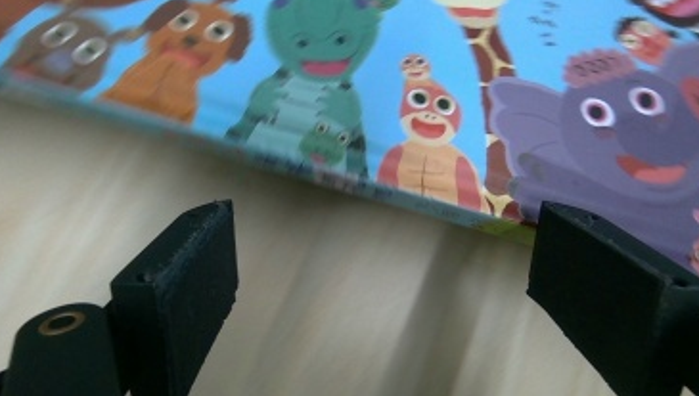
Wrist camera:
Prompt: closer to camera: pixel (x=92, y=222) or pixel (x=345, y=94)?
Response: Pixel (x=345, y=94)

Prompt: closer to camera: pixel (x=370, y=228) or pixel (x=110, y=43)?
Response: Pixel (x=110, y=43)

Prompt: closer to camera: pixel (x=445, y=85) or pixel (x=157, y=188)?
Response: Pixel (x=445, y=85)

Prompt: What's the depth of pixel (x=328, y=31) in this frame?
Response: Approximately 104 mm

